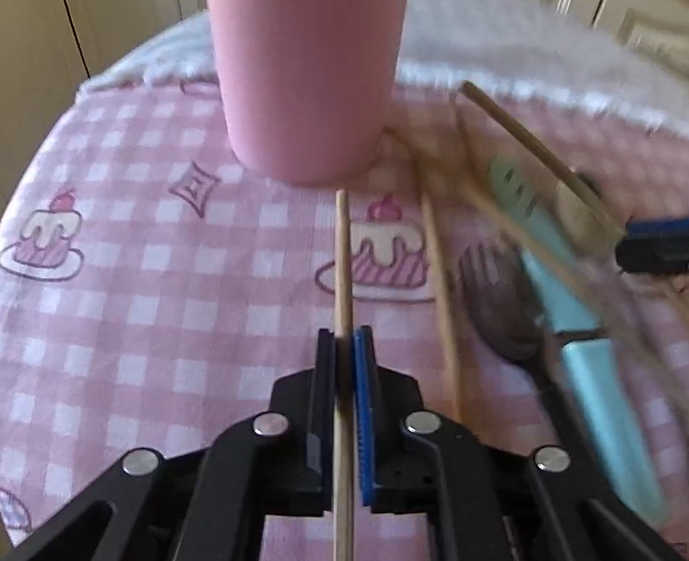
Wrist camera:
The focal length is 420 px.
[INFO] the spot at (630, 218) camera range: 19.5 centimetres
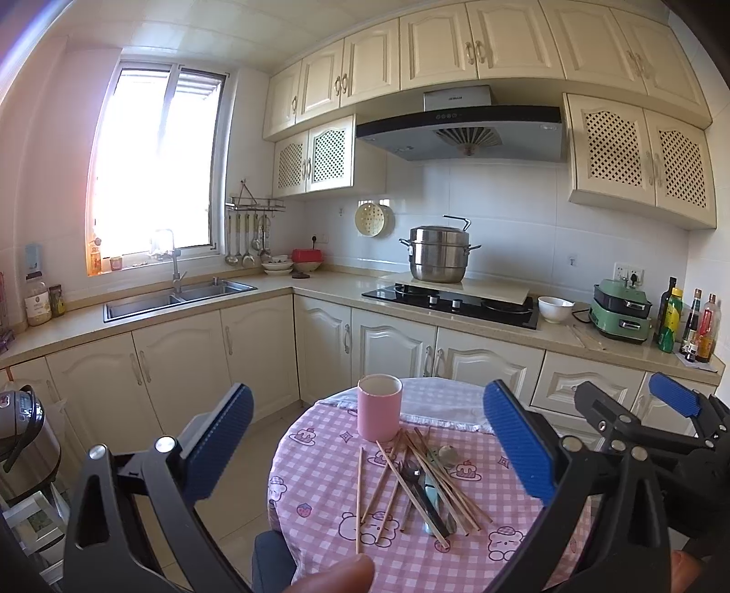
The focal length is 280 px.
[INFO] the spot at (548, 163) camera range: 106.0 centimetres
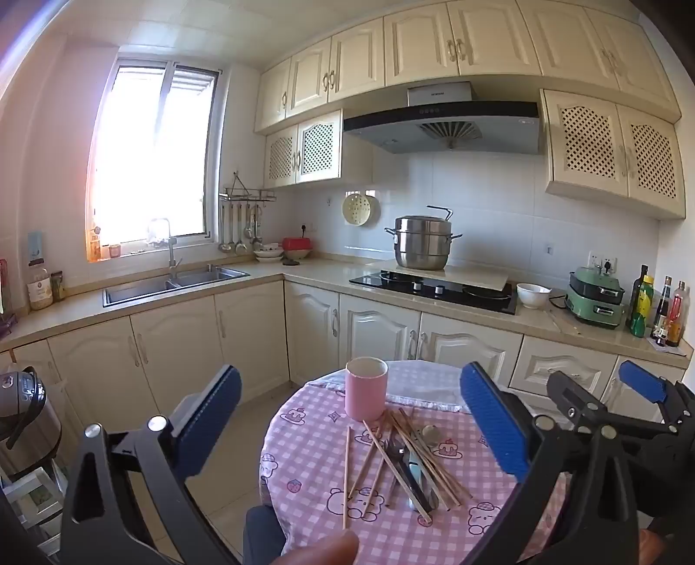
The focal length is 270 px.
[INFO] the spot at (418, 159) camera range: 143.4 centimetres
